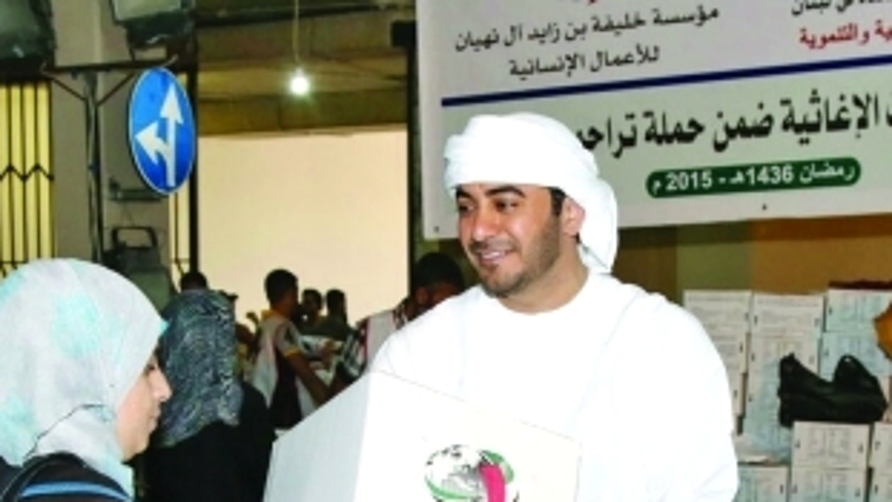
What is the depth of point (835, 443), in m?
5.943
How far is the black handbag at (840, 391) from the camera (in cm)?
592.6
